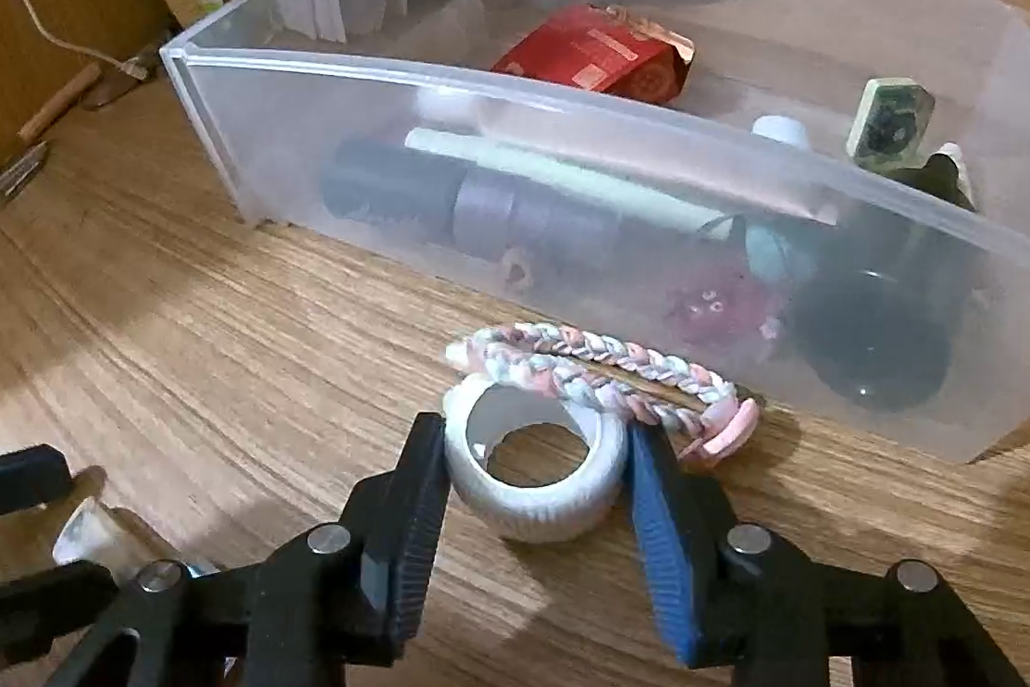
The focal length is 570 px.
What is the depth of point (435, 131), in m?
0.118
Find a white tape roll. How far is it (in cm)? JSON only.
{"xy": [483, 409], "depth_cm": 12.3}
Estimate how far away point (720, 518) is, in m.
0.084
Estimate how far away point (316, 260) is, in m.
0.183
